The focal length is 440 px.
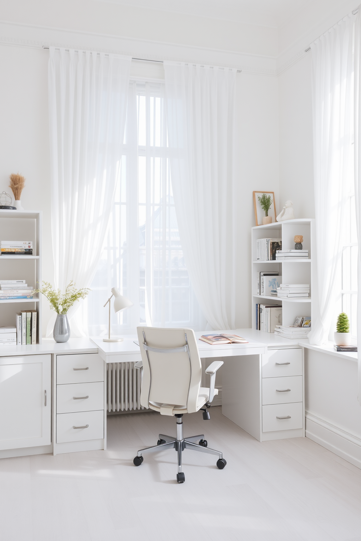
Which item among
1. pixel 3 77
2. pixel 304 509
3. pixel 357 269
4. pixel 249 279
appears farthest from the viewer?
pixel 249 279

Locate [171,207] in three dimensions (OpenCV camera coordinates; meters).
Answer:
(-0.08, -0.56, 3.83)

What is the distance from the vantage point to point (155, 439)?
10.6ft

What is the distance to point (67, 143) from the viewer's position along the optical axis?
136 inches

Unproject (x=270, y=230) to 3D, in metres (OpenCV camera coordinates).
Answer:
(0.84, -0.37, 4.03)

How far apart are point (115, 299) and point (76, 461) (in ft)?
3.60

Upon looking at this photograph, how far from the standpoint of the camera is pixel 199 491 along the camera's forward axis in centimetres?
245

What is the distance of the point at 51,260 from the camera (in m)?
3.53

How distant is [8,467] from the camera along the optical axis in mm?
2758

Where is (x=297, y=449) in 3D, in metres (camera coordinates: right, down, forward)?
(0.82, 1.25, 3.03)

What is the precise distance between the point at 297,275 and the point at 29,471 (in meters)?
2.37

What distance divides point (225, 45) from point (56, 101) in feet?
5.35

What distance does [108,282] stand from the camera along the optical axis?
3.64m

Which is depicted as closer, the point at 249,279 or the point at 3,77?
the point at 3,77

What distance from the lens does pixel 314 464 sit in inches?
110

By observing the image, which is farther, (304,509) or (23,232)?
(23,232)

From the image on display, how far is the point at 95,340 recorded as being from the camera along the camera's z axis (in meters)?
3.33

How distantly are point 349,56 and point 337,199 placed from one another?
96cm

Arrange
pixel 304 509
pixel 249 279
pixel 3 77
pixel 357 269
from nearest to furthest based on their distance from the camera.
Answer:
pixel 304 509
pixel 357 269
pixel 3 77
pixel 249 279

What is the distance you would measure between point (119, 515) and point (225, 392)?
1.72 meters

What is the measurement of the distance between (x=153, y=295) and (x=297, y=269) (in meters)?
1.22

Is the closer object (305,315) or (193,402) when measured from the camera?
(193,402)

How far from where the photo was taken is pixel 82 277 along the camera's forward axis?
3.48 m
